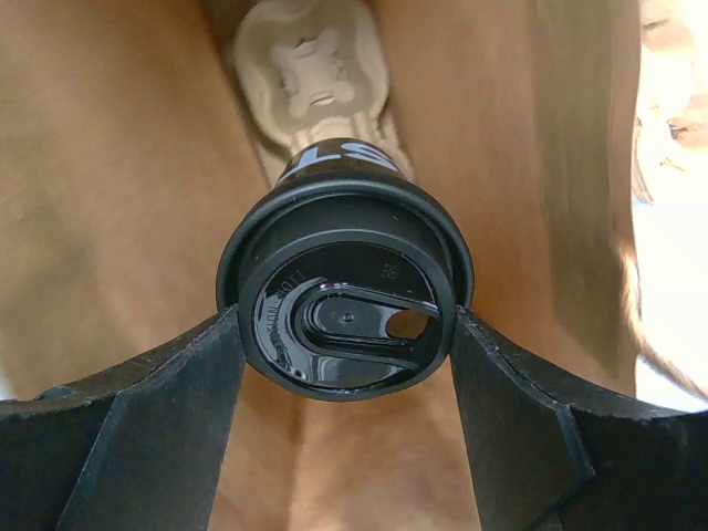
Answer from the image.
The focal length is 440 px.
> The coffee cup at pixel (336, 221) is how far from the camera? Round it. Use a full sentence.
The coffee cup at pixel (336, 221) lies at roughly 12cm from the camera.
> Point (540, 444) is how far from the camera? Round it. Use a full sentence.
Point (540, 444) lies at roughly 7cm from the camera.
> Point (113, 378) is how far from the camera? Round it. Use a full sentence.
Point (113, 378) lies at roughly 8cm from the camera.
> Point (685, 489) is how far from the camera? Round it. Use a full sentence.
Point (685, 489) lies at roughly 4cm from the camera.
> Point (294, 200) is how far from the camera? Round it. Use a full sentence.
Point (294, 200) lies at roughly 13cm from the camera.
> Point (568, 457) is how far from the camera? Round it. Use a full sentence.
Point (568, 457) lies at roughly 6cm from the camera.
